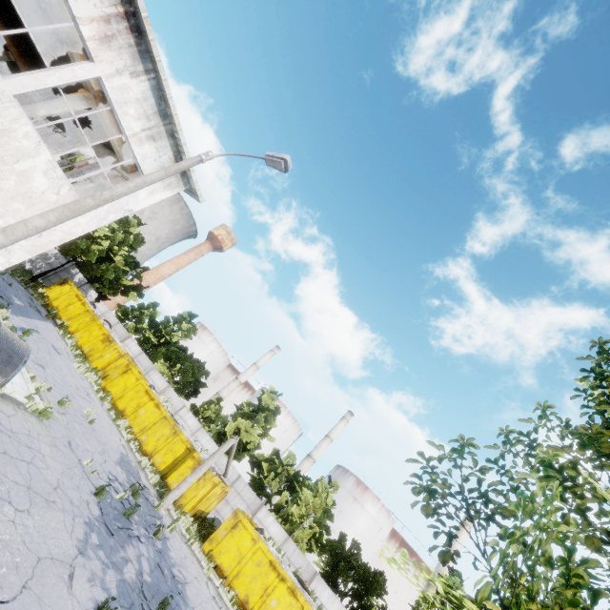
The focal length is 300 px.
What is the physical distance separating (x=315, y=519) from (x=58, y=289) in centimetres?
3197

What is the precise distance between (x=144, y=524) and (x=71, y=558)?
232 inches

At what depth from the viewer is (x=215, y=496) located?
826 inches

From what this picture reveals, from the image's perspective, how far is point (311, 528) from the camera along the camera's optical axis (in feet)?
81.6

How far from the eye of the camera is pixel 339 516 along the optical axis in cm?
4803

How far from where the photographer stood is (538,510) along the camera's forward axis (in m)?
3.23

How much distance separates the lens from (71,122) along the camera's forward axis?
19672 millimetres

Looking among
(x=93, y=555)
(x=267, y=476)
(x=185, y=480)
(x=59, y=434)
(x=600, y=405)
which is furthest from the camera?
(x=267, y=476)

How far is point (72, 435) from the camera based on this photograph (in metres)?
12.3

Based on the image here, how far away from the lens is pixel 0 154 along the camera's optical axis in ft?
31.4

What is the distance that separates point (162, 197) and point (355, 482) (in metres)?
53.1

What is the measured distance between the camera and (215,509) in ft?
78.8

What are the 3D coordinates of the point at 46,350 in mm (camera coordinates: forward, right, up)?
(17422, -14781, -2586)

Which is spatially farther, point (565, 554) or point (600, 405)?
point (600, 405)

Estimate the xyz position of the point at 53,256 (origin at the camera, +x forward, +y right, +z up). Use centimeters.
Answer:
(3244, -2671, 512)

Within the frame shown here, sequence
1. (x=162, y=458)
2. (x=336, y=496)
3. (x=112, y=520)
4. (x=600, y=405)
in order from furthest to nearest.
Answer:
(x=336, y=496) → (x=162, y=458) → (x=112, y=520) → (x=600, y=405)

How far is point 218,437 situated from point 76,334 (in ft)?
50.6

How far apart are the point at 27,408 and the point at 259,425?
2222cm

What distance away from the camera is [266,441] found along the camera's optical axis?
5672 cm

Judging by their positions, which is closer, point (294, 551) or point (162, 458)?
point (162, 458)

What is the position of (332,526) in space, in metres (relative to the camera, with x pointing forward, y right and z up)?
(47.19, 4.20, -34.28)

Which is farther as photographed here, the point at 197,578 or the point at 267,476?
the point at 267,476

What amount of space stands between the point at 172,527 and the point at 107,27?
19926mm
